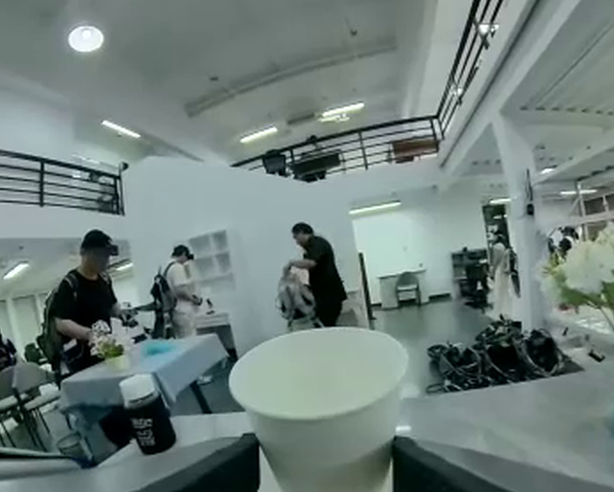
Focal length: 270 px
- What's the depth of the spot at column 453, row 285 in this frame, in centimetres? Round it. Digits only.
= 503
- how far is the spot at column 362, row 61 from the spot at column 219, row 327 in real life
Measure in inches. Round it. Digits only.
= 255
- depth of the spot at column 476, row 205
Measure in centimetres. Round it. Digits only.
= 512
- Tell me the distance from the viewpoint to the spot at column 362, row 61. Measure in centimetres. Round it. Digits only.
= 593
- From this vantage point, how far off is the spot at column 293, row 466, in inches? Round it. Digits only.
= 3
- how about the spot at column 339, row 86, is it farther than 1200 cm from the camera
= no
